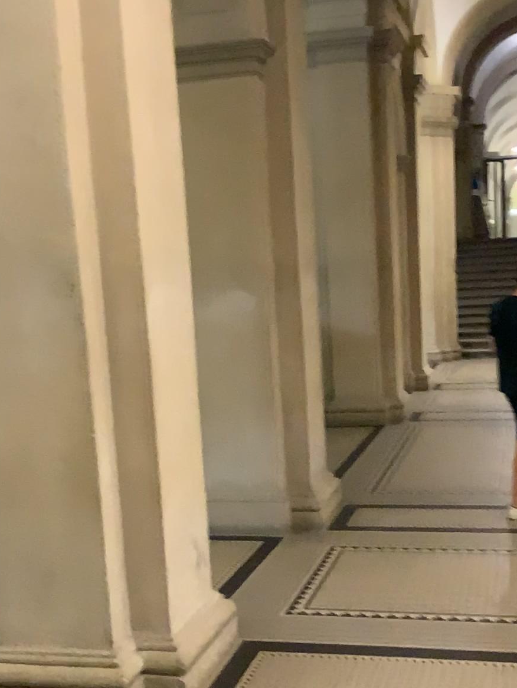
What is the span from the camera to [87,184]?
12.3ft

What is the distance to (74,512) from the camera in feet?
12.6

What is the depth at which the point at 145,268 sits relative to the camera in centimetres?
385

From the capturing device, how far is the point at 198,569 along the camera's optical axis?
4.25 metres

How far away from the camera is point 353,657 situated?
4255 millimetres

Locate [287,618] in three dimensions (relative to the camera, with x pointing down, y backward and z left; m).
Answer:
(1.41, -4.78, -0.14)

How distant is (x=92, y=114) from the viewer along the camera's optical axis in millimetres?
3776

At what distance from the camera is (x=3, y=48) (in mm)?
3732

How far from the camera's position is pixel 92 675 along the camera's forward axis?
12.6ft

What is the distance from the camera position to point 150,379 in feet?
12.8
